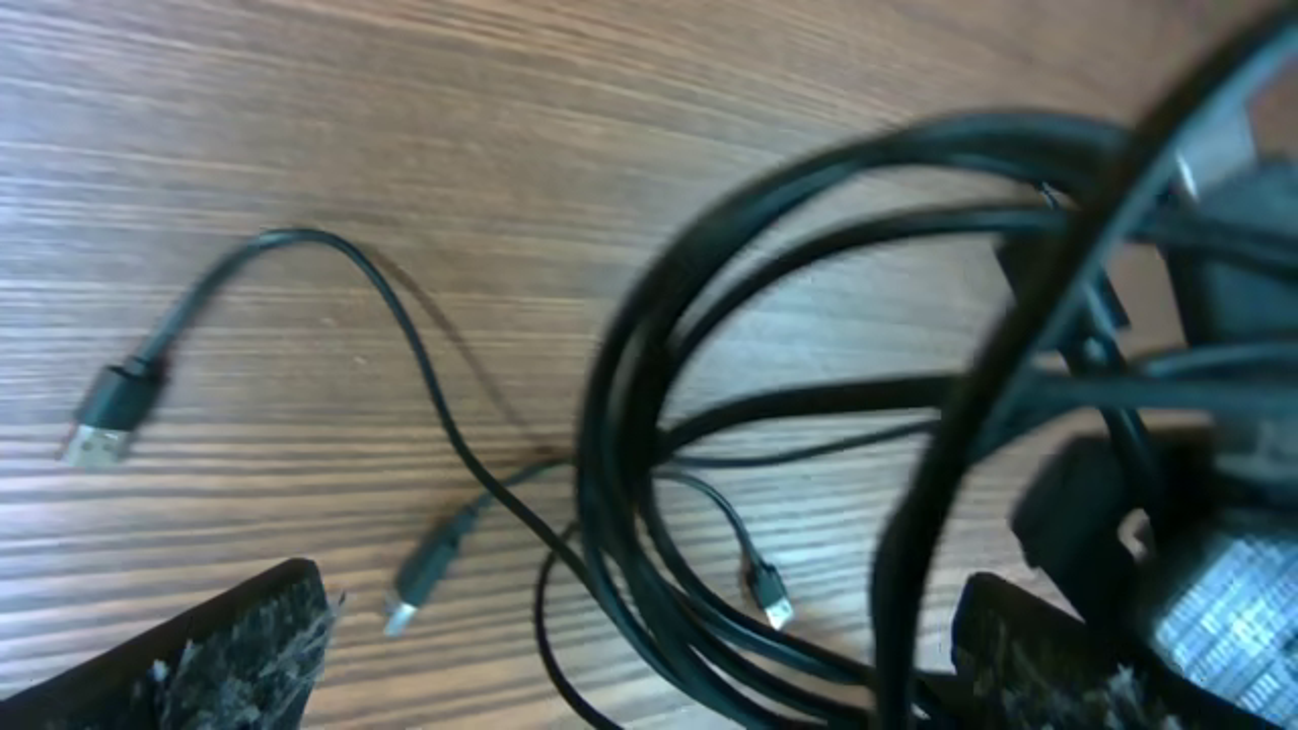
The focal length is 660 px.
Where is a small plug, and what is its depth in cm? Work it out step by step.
Pixel: (124, 394)
Opposite edges: (81, 467), (141, 361)
Size in the image = sqrt((141 - 81)^2 + (467 - 361)^2) = 122 px
True size ≈ 3.4 cm
Depth = focal length * true size / size in the image = 660 * 3.4 / 122 = 18.4 cm
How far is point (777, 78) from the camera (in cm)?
25.7
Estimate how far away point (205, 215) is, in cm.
18.3
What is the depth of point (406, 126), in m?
0.202
